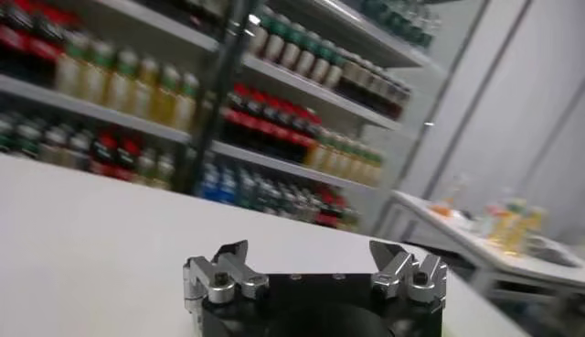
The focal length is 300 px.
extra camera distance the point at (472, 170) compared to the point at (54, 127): 5.1 feet
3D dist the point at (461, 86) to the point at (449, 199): 4.5 feet
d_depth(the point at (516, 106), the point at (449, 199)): 3.9 feet
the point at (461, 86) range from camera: 7.5 feet
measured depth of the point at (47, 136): 3.3 feet
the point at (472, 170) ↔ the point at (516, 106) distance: 2.1 feet
